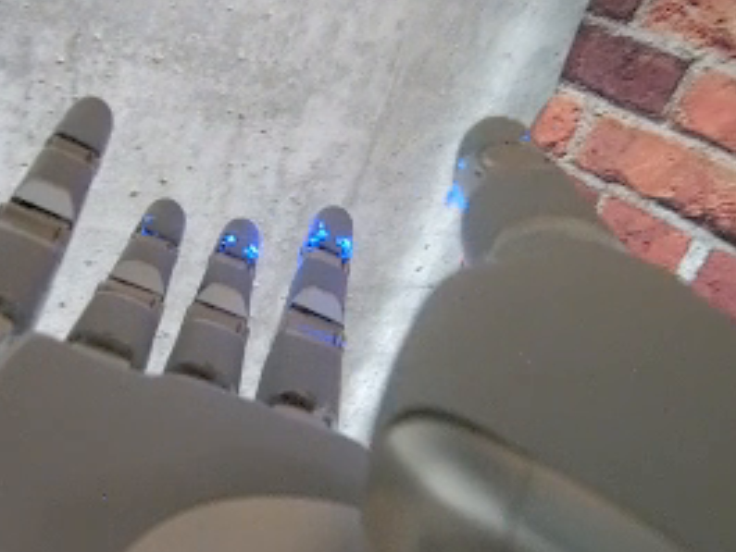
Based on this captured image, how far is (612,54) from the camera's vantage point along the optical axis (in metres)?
0.700

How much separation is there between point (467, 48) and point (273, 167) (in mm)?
282

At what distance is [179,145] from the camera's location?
1.756 feet

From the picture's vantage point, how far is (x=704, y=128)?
0.655 metres

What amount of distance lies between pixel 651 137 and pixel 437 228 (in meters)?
0.293

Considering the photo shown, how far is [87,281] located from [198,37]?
23.1 cm

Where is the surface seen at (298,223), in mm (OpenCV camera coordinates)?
(-84, -56, 697)

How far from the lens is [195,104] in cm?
52.6

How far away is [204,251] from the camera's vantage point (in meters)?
0.619

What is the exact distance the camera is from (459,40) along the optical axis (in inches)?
28.67

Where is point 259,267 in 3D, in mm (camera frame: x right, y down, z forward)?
(-127, -9, 689)

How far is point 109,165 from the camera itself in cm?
49.6

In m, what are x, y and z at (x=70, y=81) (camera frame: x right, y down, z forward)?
(-0.232, -0.140, 0.438)

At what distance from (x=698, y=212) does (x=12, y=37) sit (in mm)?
631

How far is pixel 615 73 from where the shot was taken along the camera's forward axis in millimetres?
698

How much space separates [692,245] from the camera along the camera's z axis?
2.193ft
